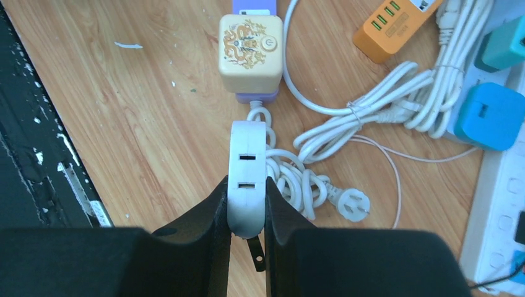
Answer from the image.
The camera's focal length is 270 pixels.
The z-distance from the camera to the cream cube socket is 22.9 centimeters.
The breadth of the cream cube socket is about 5.5 centimeters.
